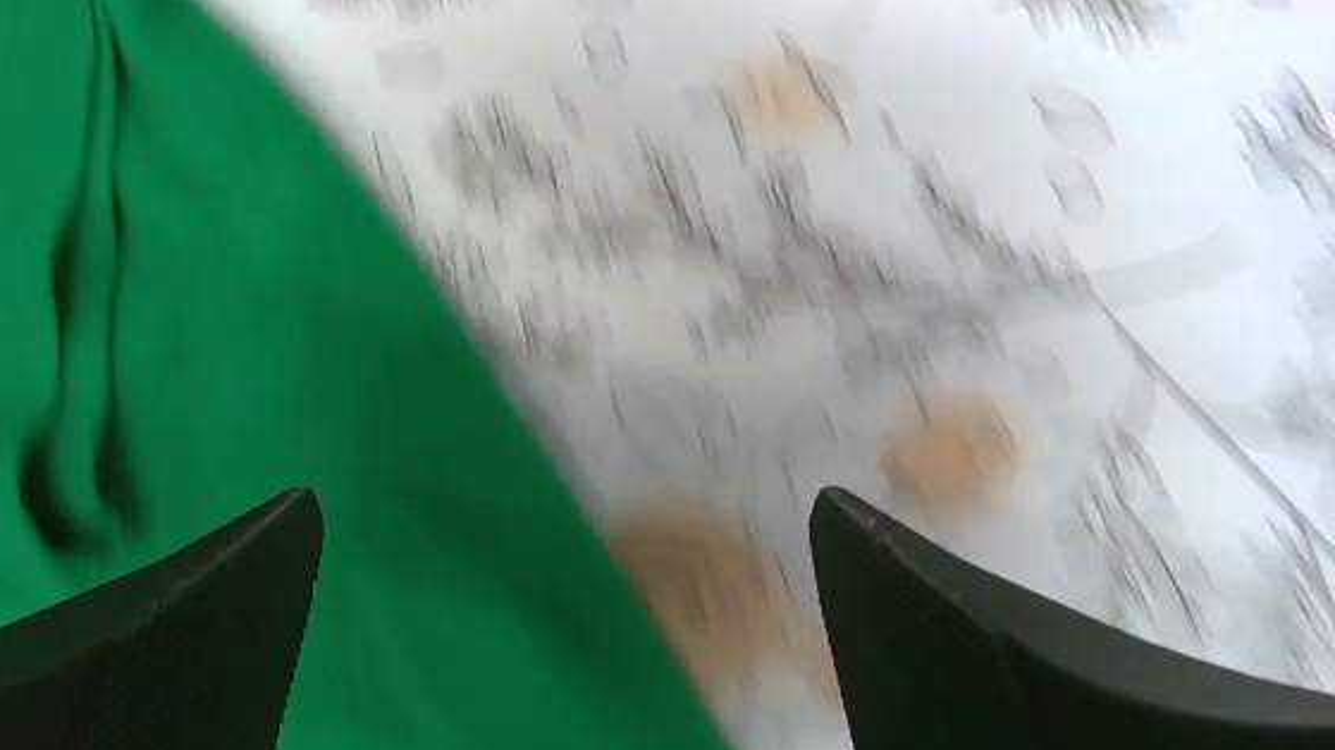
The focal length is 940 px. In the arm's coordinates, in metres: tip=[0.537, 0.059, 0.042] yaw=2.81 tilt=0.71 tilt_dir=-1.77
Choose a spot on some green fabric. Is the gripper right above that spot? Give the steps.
Green fabric: pixel (118, 309)
Going straight down, the gripper lands at: (580, 471)
Offset right in the image ≈ -0.086 m
Offset up in the image ≈ 0.030 m
Image right, in the arm's axes = (cos(yaw), sin(yaw)) = (cos(2.81), sin(2.81)) = (-0.946, 0.326)
Image up, in the arm's axes = (-sin(yaw), cos(yaw)) = (-0.326, -0.946)
Move = offset right × image right + offset up × image up = -0.086 × (-0.946, 0.326) + 0.030 × (-0.326, -0.946) = (0.072, -0.056) m
Target = tip + move = (0.537, 0.059) + (0.072, -0.056) = (0.609, 0.003) m
Distance to move = √(0.072² + (-0.056)²) = 0.091 m
Lined up (within 0.02 m)? 0.091 ≥ 0.02, so no
